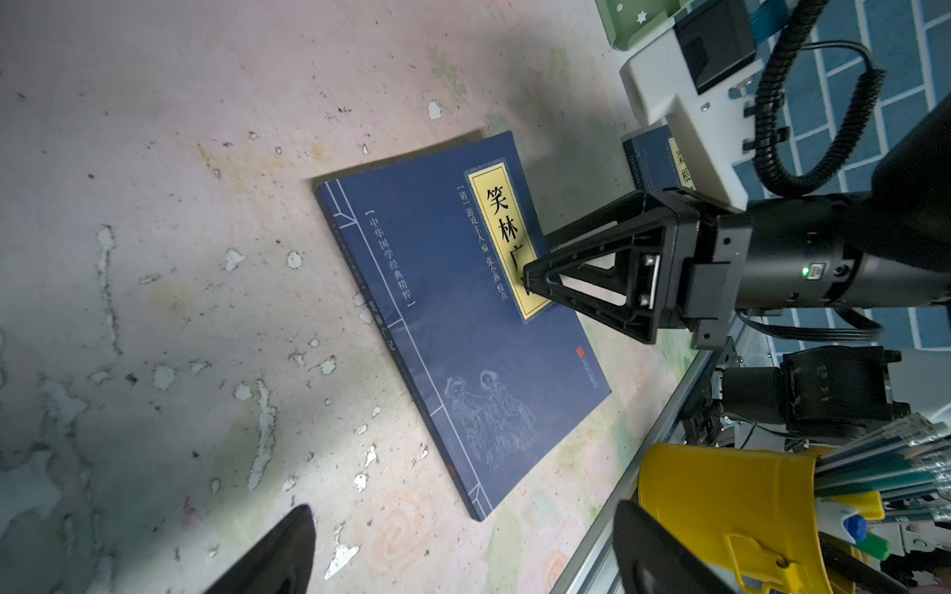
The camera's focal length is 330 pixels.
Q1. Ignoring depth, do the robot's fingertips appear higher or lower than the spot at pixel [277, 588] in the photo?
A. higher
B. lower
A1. A. higher

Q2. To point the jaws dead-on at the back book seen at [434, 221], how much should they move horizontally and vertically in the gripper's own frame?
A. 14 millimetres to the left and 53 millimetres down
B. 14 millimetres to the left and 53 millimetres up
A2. B. 14 millimetres to the left and 53 millimetres up

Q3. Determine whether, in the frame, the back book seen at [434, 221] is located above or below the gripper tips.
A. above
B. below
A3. A. above

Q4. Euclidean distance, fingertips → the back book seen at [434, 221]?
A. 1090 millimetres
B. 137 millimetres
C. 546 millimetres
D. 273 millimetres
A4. B. 137 millimetres

